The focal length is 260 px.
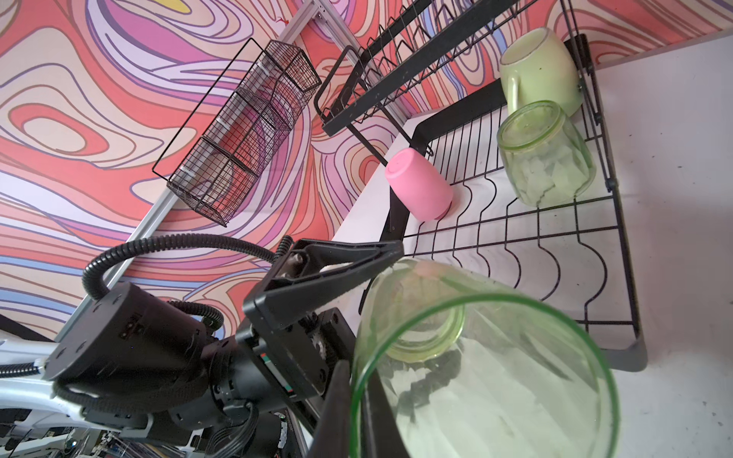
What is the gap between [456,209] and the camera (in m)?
0.415

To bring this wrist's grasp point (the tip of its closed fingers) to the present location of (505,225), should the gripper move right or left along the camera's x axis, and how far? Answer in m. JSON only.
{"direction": "right", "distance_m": 0.204}

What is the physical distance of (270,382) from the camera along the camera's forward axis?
0.151 metres

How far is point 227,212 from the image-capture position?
2.051 feet

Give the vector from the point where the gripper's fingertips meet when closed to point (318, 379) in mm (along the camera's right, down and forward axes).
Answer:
(-19, 33, 58)

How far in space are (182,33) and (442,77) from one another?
588 mm

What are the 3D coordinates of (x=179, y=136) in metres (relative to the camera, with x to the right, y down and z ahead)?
(-0.379, -0.192, 0.567)

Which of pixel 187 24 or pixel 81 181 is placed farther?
pixel 187 24

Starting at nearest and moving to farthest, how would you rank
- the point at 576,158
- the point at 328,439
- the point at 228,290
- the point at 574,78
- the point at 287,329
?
the point at 328,439 < the point at 287,329 < the point at 576,158 < the point at 574,78 < the point at 228,290

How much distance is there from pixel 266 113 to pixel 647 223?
67.4cm

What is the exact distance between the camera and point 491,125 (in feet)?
1.505

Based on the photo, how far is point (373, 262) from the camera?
0.137m

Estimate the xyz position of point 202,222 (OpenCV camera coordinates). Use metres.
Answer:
(-0.363, -0.014, 0.625)

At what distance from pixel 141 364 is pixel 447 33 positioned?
322 millimetres

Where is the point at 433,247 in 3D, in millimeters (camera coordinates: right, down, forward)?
(131, 29, 410)

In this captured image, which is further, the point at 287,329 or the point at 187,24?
the point at 187,24

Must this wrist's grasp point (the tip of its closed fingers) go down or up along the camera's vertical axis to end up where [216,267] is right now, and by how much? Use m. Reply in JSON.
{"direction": "down", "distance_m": 0.043}

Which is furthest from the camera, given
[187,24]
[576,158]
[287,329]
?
[187,24]

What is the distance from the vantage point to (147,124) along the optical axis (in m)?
0.541

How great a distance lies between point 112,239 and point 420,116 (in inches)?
31.49

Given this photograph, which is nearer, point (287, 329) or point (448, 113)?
point (287, 329)

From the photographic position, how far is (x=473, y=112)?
0.495 m

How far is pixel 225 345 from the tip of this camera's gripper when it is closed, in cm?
13.6

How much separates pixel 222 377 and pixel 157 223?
0.523 metres

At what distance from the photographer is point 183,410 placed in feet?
0.590

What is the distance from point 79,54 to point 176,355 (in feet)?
2.089

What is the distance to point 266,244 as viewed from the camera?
709mm
